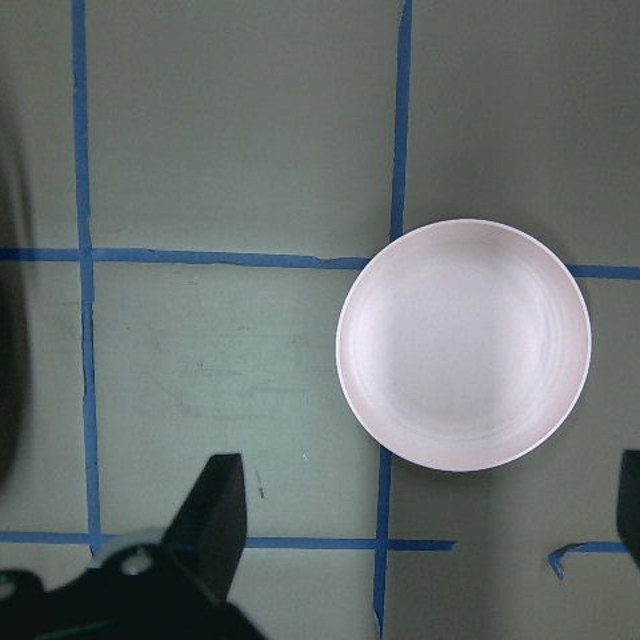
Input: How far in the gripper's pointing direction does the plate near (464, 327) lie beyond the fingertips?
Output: ~341 mm
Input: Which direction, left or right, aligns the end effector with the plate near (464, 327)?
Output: right
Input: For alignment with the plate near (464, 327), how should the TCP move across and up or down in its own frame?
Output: right by 44 mm and down by 39 mm
